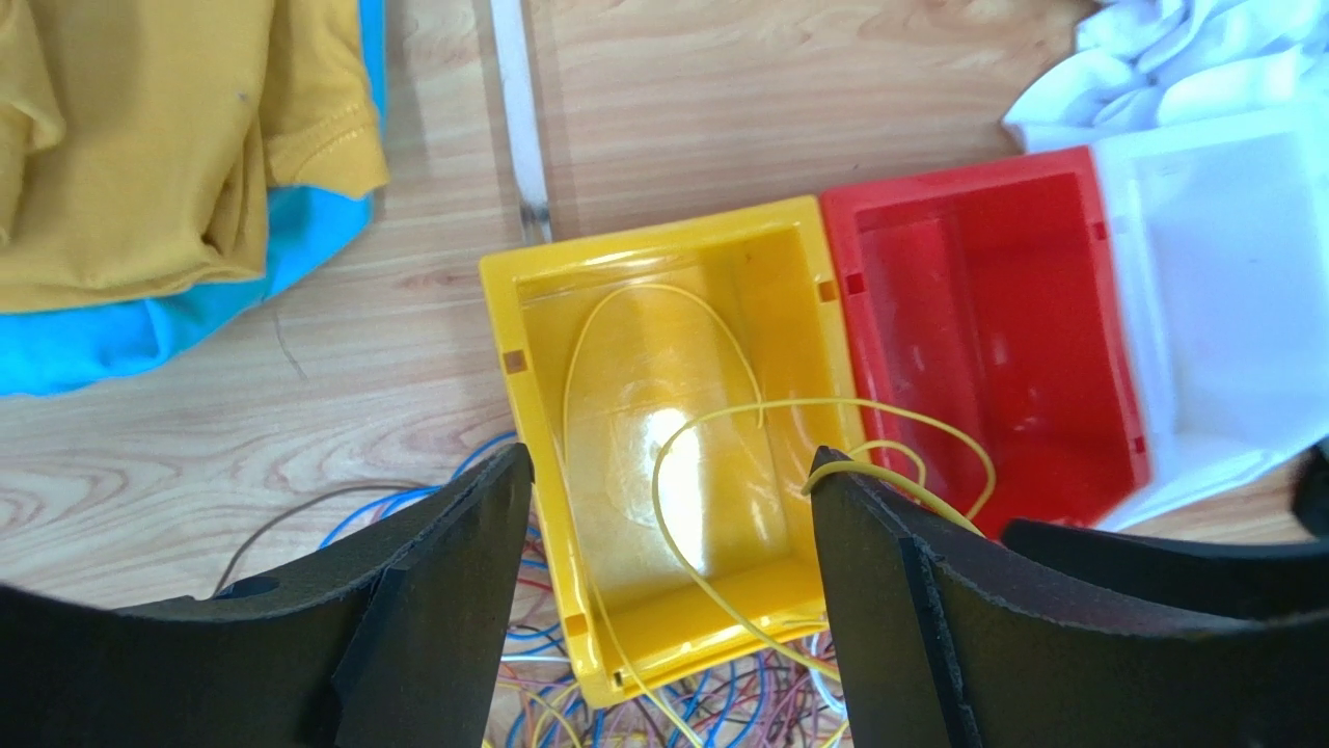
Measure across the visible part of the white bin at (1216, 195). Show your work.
Real span ≈ 17.7 cm
Edge pixels: (1209, 121), (1218, 492)
Span in the image = √((1218 − 1209)² + (492 − 121)²) = 371 px
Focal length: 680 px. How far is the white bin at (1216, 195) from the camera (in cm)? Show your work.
Distance = focal length × real span ÷ span in the image = 680 × 17.7 ÷ 371 = 32.4 cm
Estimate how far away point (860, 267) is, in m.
0.241
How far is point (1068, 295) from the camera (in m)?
0.286
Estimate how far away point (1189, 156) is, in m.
0.289
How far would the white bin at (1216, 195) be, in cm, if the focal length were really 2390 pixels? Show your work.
Distance = focal length × real span ÷ span in the image = 2390 × 17.7 ÷ 371 = 114.0 cm
